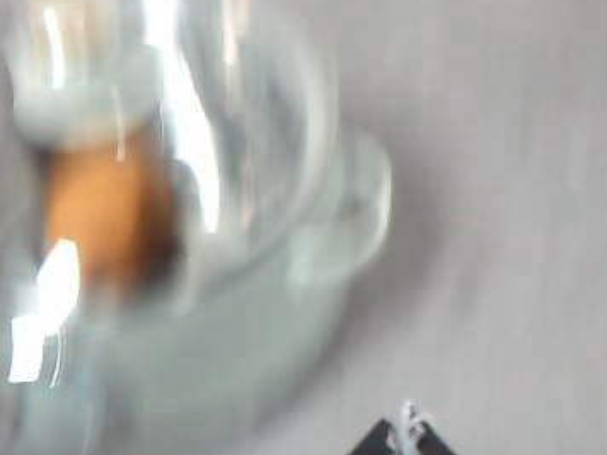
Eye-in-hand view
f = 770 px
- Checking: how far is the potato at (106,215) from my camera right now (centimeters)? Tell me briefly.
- 41.7cm, roughly.
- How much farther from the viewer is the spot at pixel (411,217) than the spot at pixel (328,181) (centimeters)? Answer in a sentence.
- Depth difference is 14.3cm.
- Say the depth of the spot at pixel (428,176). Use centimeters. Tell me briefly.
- Around 56.4cm.
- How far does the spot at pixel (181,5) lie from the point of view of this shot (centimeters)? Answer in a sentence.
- The depth is 46.6cm.
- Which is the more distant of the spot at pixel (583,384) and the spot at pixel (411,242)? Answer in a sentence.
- The spot at pixel (411,242) lies farther out.
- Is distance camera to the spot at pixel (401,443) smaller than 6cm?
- no
